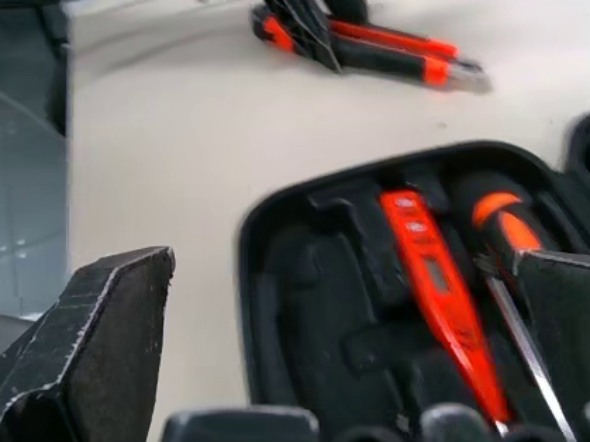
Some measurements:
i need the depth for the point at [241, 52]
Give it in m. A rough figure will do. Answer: 0.40
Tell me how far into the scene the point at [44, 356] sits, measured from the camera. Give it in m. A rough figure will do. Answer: 0.06
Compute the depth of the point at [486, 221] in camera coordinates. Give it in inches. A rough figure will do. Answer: 9
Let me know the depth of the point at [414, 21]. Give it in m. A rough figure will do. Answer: 0.40
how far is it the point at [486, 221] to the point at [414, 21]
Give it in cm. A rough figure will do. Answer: 22
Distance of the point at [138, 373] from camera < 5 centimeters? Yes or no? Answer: no
